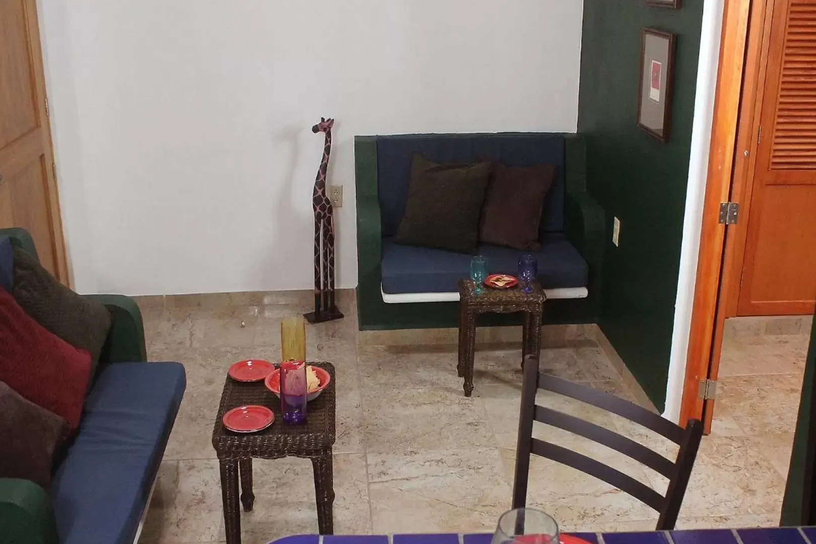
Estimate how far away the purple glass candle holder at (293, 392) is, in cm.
258.8
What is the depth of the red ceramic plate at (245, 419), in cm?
260.7
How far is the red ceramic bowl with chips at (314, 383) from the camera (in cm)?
278.3
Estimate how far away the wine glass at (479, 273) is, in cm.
400.0
